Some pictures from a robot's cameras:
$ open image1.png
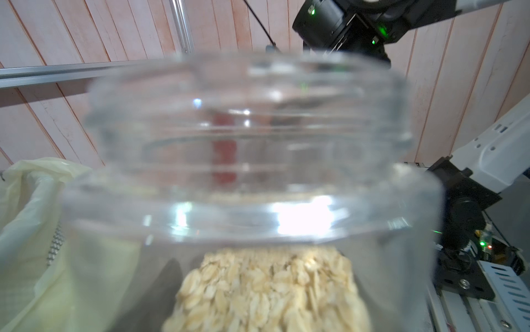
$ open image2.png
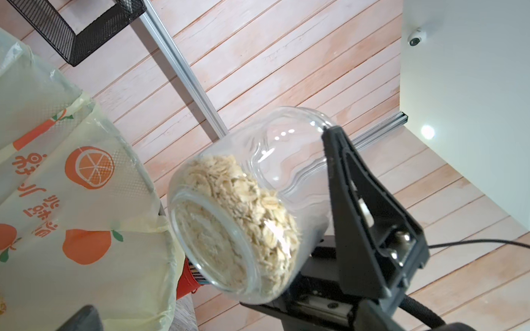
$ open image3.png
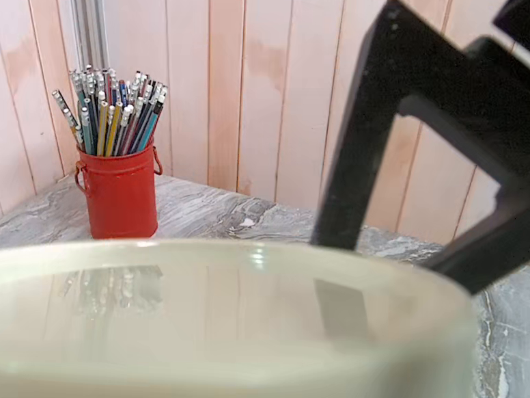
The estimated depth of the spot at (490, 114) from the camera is 10.5 cm.
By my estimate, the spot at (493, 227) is 11.4 cm from the camera.
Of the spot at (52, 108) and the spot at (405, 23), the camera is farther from the spot at (52, 108).
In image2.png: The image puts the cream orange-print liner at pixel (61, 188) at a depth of 25.8 cm.
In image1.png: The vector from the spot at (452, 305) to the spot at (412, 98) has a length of 48.5 cm.
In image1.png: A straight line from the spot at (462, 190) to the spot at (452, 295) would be 15.6 cm long.
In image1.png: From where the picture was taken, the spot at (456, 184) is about 29.5 cm away.
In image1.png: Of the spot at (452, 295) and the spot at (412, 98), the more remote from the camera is the spot at (412, 98).
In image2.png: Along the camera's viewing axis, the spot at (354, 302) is 13.7 cm out.
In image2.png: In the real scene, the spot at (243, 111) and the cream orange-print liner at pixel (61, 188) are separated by 49.4 cm, point to point.
